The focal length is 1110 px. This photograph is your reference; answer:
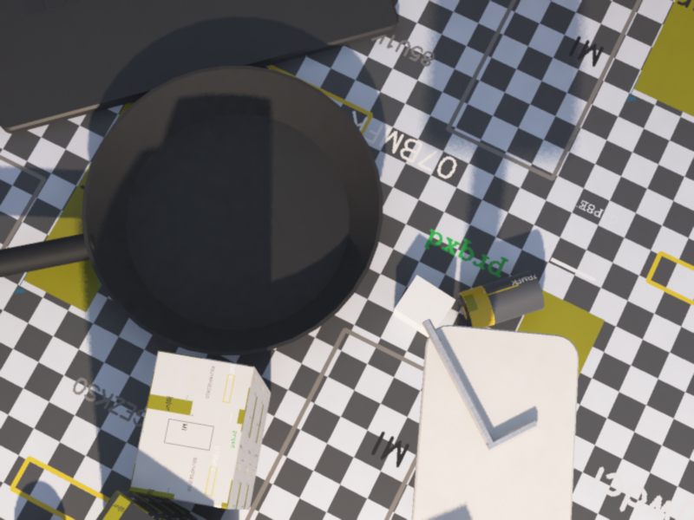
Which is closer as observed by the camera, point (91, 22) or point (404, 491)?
point (404, 491)

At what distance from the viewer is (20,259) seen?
2.835 feet

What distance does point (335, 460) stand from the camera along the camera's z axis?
2.895 feet

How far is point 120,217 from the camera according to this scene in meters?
0.916

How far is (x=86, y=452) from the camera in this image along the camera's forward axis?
88.4 centimetres

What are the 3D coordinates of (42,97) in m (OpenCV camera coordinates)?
(-0.257, -0.138, 0.938)

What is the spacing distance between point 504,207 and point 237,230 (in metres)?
0.224

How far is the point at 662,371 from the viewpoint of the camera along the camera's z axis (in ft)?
2.946

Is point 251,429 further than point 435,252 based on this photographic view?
No

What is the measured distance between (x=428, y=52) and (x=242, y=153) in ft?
0.603

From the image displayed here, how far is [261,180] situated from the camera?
930 mm

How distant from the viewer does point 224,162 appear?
934mm

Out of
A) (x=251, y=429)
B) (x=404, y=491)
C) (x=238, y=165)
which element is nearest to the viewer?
(x=251, y=429)

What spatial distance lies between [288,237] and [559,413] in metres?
0.344

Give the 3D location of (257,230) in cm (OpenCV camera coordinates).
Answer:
(-7.5, -2.5, 92.1)

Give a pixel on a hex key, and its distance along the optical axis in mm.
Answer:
(468,399), 637 mm

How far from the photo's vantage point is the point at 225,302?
35.70 inches

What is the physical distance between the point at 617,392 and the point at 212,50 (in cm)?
44.1

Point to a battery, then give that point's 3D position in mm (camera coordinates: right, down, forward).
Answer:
(501, 300), at (123, 32, 878)
